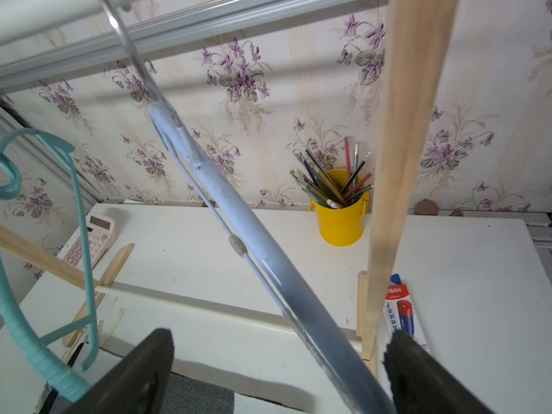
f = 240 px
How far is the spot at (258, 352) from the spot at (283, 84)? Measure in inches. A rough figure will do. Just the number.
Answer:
17
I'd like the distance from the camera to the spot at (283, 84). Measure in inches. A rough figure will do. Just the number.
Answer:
16
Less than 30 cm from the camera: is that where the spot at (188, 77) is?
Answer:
No.
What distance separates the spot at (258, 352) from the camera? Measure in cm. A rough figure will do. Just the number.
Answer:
42
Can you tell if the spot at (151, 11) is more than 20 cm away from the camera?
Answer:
Yes.
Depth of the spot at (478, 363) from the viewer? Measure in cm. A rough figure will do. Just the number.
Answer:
35
